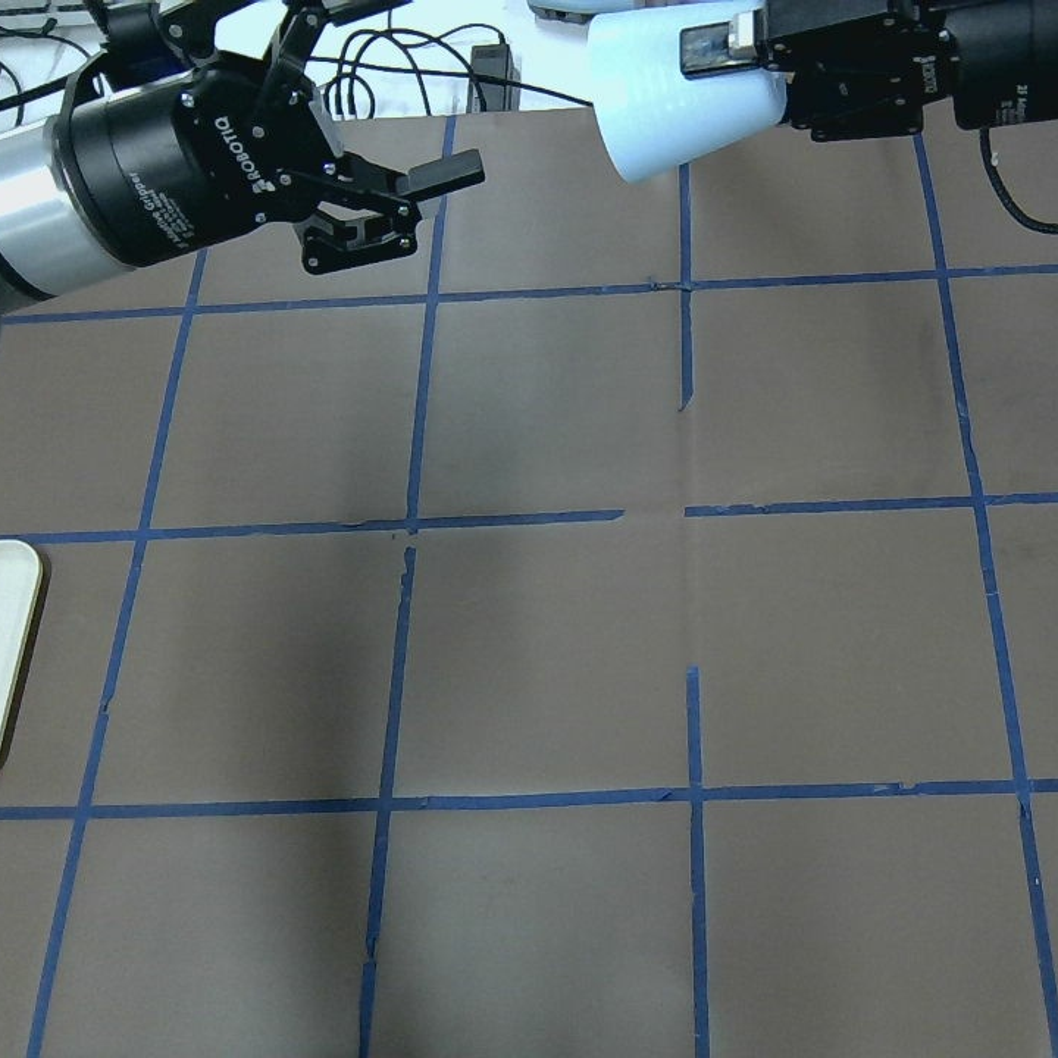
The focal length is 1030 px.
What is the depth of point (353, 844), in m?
0.783
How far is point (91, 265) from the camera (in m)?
0.477
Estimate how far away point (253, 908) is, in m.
0.769
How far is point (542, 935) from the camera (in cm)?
74.7
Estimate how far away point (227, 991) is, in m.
0.744
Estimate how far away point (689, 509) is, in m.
0.886
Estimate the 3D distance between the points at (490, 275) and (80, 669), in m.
0.503
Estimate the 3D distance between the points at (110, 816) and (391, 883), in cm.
23.4
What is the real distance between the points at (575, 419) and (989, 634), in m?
0.404
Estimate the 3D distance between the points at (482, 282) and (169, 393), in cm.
31.1
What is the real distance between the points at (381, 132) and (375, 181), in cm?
63.7
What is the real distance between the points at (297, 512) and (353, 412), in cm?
10.8
